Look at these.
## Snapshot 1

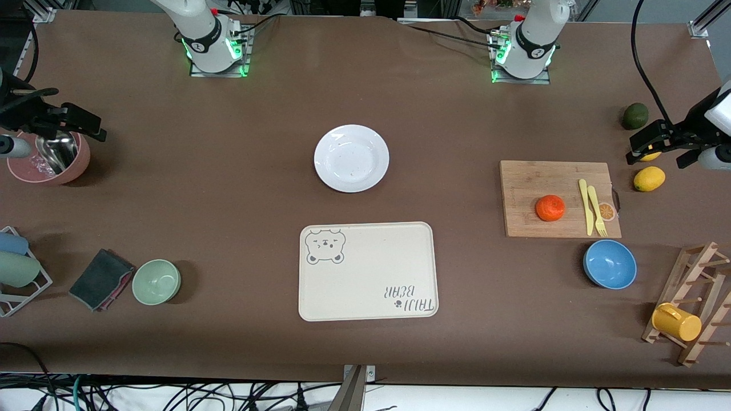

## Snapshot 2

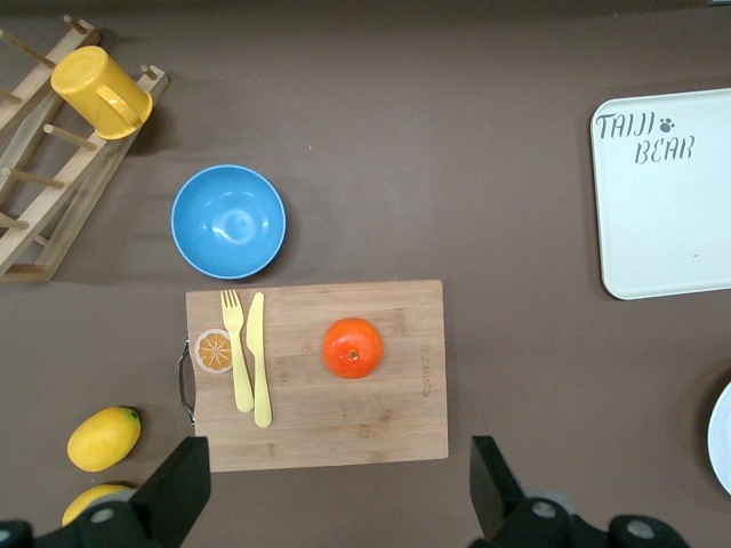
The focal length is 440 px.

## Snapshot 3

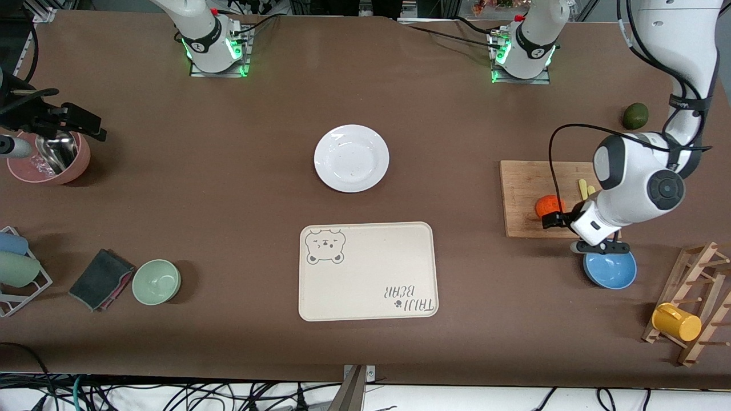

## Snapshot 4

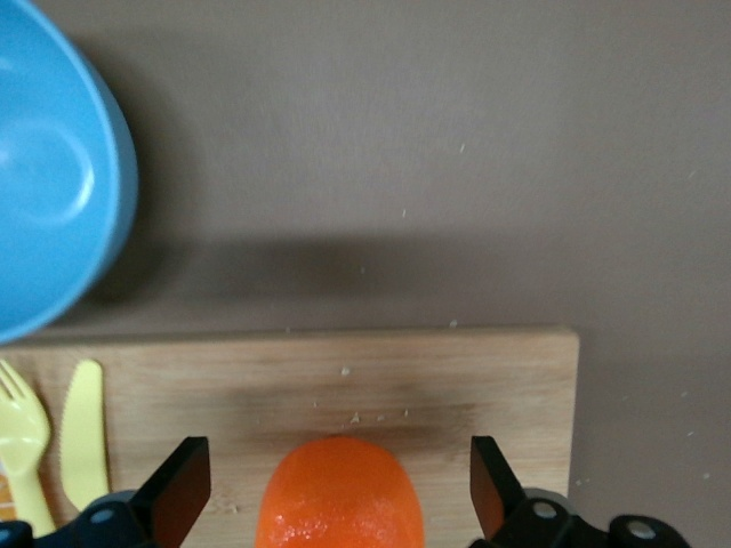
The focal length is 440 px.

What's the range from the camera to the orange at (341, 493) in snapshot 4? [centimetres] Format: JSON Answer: {"result_cm": 18.4}
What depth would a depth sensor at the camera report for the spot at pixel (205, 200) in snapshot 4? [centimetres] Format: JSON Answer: {"result_cm": 21.0}
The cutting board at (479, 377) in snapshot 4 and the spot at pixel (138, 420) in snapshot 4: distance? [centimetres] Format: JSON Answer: {"result_cm": 17.0}
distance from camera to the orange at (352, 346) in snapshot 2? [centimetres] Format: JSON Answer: {"result_cm": 52.3}
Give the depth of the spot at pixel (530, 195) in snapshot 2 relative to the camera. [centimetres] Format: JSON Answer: {"result_cm": 58.8}
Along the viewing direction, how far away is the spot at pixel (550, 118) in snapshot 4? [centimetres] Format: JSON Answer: {"result_cm": 21.1}
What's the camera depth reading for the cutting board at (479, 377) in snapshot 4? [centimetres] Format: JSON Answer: {"result_cm": 22.1}
